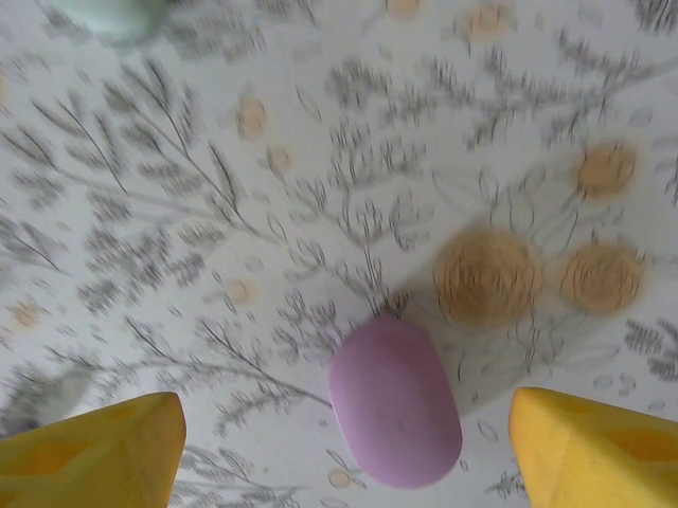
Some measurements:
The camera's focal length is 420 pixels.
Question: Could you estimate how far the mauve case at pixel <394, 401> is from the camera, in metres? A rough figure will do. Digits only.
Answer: 0.14

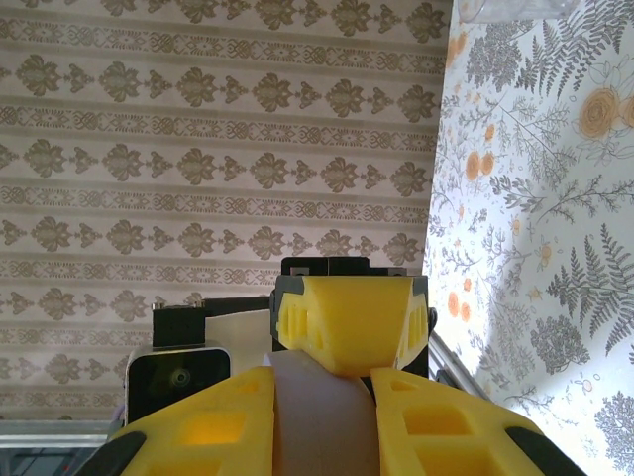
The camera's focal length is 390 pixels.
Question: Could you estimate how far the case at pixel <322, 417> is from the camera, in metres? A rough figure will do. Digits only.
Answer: 0.08

